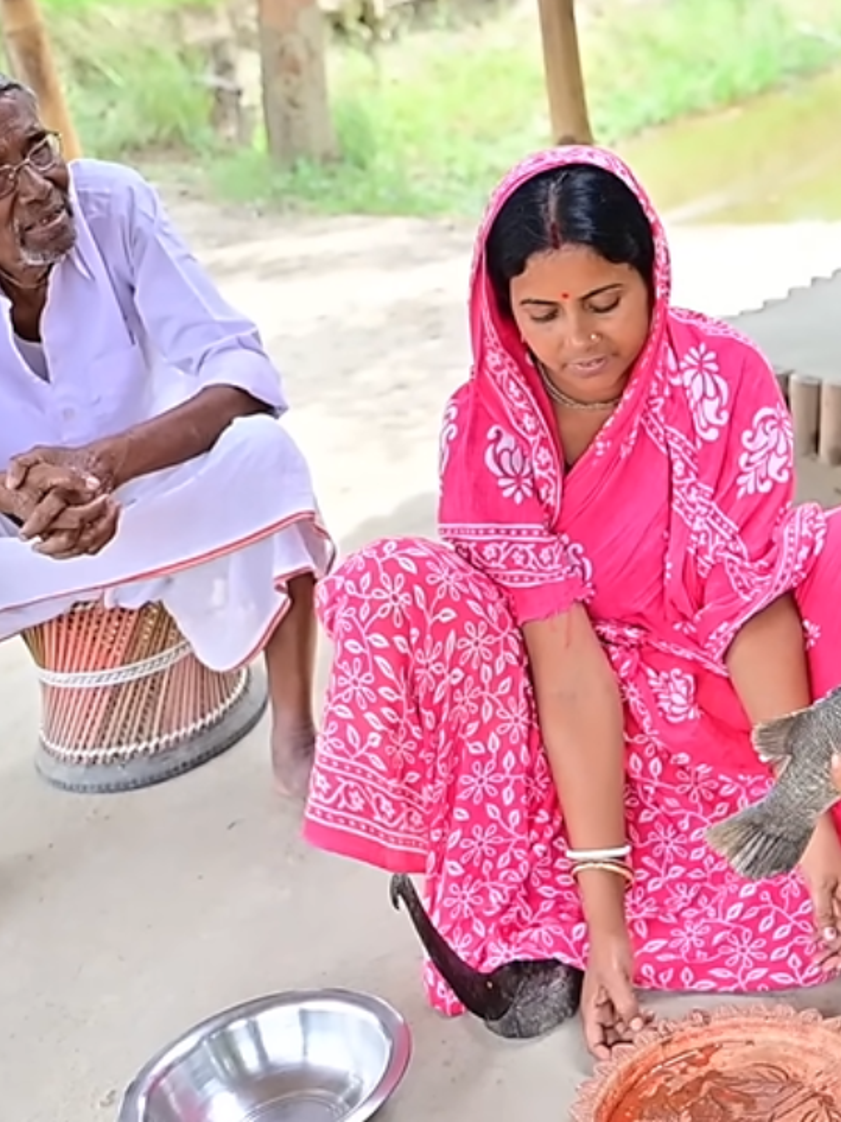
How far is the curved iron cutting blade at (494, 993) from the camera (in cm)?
229.7
